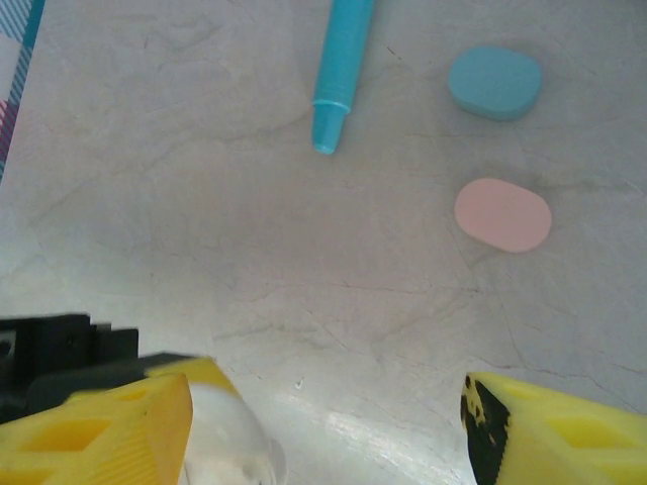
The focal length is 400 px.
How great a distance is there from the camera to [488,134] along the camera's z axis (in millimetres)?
283

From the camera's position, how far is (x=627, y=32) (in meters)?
0.254

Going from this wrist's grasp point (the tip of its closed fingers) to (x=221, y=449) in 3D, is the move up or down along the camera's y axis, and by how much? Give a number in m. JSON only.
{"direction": "down", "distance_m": 0.024}

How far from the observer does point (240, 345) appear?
1.170 feet

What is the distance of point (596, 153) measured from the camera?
0.255 m

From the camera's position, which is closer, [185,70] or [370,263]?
[370,263]

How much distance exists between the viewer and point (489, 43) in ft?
0.947

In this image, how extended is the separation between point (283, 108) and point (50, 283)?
0.362 metres

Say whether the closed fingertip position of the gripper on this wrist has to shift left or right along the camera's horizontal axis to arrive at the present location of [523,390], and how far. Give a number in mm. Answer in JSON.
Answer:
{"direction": "right", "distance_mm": 40}

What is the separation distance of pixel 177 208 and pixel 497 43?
31.7 cm

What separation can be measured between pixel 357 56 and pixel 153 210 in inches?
10.11

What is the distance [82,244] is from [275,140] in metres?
0.274

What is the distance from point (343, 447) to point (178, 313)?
198 mm

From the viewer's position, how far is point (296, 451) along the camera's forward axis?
0.324 metres

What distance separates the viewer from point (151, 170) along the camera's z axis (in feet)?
1.390

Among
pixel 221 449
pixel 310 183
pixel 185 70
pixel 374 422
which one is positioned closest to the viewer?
pixel 221 449

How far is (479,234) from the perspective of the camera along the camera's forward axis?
260 millimetres

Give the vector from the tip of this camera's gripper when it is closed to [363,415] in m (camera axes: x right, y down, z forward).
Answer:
(0.033, 0.097, 0.211)

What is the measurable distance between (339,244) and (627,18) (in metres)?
0.243

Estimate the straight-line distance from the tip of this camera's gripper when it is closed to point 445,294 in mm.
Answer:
214

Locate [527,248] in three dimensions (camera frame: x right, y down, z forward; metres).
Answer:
(0.130, 0.003, 0.247)

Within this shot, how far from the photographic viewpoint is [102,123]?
0.465m

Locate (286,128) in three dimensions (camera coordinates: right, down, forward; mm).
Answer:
(-29, -103, 356)

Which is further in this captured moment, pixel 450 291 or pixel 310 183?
pixel 310 183

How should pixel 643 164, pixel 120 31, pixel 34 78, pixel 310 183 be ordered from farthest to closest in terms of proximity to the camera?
pixel 34 78 > pixel 120 31 > pixel 310 183 > pixel 643 164

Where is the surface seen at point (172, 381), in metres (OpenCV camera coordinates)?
(-0.031, 0.029, 0.084)

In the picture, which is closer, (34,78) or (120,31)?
(120,31)
